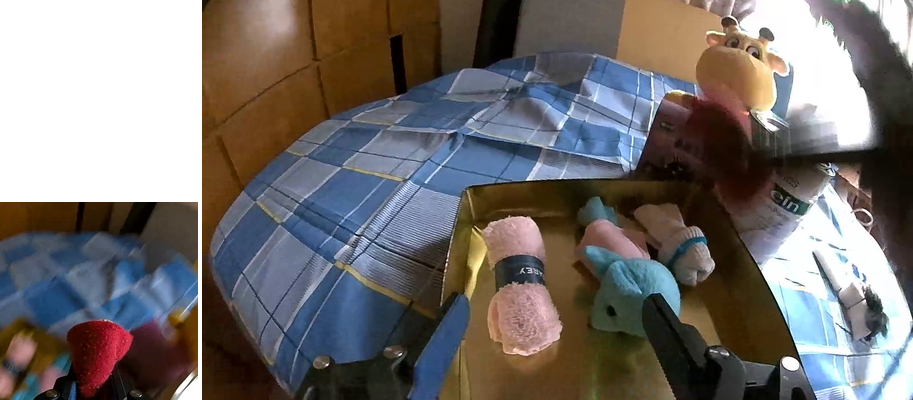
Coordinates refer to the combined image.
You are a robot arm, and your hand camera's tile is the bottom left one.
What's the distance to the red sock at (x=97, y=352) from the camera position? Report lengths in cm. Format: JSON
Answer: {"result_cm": 9.5}
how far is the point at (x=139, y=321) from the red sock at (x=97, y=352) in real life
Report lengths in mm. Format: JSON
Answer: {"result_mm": 306}
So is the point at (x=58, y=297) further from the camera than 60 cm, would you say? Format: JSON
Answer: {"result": false}
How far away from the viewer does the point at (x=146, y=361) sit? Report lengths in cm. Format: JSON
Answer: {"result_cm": 20.2}
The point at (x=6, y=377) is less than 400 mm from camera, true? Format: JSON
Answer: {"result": true}
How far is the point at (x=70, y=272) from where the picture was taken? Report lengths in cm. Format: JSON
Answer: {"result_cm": 48.5}
